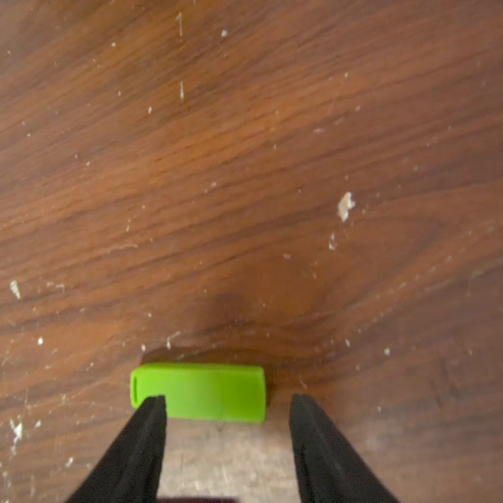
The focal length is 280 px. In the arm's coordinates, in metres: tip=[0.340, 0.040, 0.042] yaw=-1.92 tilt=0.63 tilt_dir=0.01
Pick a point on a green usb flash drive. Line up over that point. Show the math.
Green usb flash drive: pixel (212, 392)
Spot straight below the gripper: (229, 393)
Error right in the picture ~ -0.007 m
Error up in the picture ~ -0.001 m
Picture right, in the arm's axes = (cos(yaw), sin(yaw)) = (cos(-1.92), sin(-1.92)) = (-0.342, -0.940)
Picture up, in the arm's axes = (-sin(yaw), cos(yaw)) = (0.940, -0.342)
Move = error right * picture right + error up * picture up = -0.007 * (-0.342, -0.940) + (-0.001) * (0.940, -0.342) = (0.001, 0.007) m
Target = tip + move = (0.340, 0.040) + (0.001, 0.007) = (0.341, 0.047) m
Distance to move = sqrt(0.001**2 + 0.007**2) = 0.007 m
Already lined up (within 0.02 m)? 0.007 < 0.02, so yes
